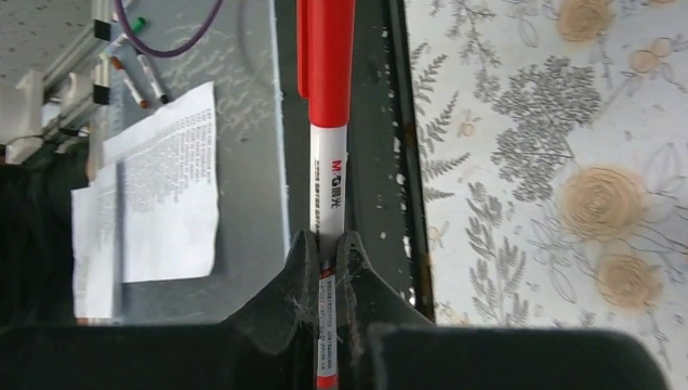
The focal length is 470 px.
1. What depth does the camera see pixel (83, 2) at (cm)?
199.4
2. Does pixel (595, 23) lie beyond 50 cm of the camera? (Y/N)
N.
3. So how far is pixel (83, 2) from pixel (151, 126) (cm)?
183.2
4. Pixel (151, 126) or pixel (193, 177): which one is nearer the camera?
pixel (193, 177)
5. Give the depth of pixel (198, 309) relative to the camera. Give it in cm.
49.9
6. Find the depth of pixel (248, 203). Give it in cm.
45.3
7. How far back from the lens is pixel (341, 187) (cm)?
13.4
